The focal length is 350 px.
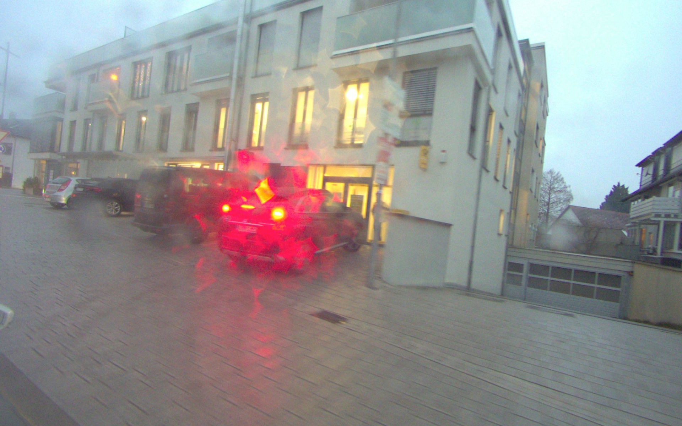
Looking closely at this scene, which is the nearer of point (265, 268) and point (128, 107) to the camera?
point (265, 268)

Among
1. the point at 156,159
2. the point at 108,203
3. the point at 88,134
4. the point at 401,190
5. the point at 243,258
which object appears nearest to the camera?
the point at 243,258

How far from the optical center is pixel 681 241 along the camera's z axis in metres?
20.5

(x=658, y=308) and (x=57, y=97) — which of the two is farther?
(x=57, y=97)

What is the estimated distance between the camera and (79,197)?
1344cm

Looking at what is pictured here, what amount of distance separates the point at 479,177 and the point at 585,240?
15.2m

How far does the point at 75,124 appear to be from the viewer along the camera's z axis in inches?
1025

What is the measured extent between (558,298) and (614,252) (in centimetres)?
656

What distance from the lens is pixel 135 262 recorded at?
703 cm

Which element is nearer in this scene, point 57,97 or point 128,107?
point 128,107

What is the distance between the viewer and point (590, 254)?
898 inches

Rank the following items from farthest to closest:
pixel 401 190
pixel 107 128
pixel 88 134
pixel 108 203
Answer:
1. pixel 88 134
2. pixel 107 128
3. pixel 108 203
4. pixel 401 190

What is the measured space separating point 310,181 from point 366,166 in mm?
3371

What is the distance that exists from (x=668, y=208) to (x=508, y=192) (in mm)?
9843

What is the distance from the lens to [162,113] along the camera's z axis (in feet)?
65.9

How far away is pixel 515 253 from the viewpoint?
2065cm

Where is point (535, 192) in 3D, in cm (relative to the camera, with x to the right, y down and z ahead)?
(1484, -222, 2700)

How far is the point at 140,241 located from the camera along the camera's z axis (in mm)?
9187

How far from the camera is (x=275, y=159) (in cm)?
1481

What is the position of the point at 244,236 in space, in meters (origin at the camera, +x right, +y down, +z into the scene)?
(-1.87, 0.26, 6.70)

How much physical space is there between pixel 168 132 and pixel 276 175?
30.0 ft

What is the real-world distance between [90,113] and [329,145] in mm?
21508

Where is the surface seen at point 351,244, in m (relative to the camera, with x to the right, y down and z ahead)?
(0.23, 0.57, 9.35)
